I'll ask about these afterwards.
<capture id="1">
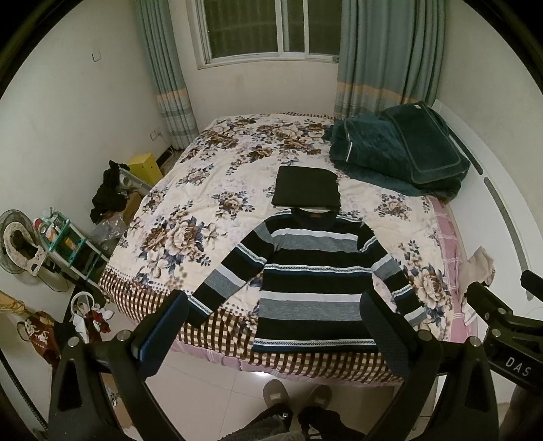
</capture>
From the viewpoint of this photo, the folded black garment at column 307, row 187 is ninety-seven centimetres away.
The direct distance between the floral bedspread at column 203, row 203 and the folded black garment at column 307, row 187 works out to fifty-two centimetres.
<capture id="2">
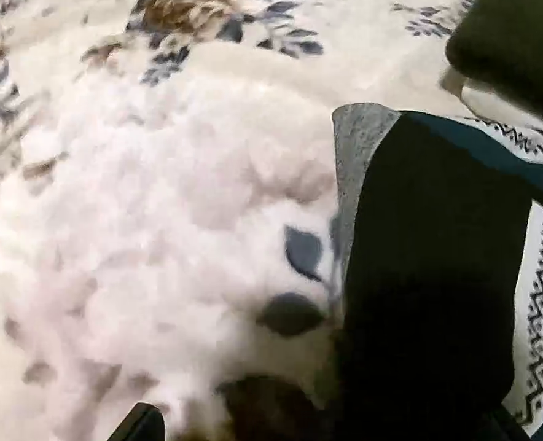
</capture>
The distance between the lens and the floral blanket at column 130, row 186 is eighteen centimetres.
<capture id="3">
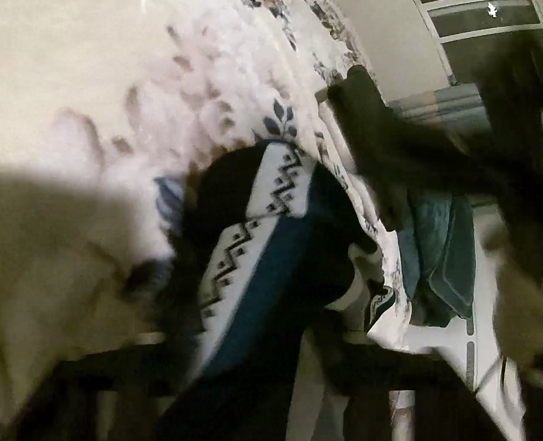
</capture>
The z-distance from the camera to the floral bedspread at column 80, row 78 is ten centimetres.
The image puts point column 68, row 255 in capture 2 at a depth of sixteen centimetres.
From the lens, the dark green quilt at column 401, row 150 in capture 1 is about ninety-five centimetres away.
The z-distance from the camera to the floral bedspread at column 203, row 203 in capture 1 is one hundred one centimetres.
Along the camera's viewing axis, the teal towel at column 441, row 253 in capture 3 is eighty-four centimetres out.
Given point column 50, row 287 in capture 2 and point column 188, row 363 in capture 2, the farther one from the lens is point column 50, row 287 in capture 2.
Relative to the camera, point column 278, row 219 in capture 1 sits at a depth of ninety-one centimetres.
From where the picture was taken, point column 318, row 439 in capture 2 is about eleven centimetres away.
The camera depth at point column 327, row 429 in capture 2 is eleven centimetres.
